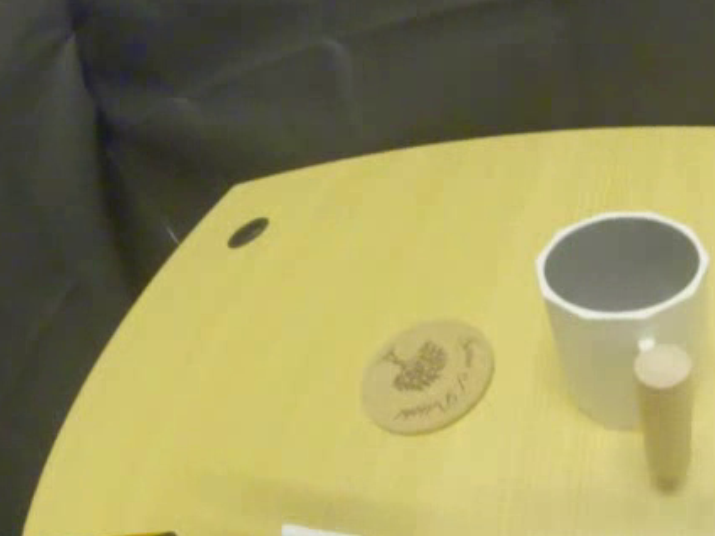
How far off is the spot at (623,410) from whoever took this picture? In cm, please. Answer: Estimated at 24.8 centimeters.
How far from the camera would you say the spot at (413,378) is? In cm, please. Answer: The spot at (413,378) sits about 36.7 centimeters away.
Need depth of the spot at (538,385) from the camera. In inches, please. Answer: Its depth is about 12.5 inches.
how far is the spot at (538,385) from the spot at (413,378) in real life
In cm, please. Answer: They're about 9.0 centimeters apart.
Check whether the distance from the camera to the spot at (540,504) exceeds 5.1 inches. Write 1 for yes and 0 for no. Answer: 1
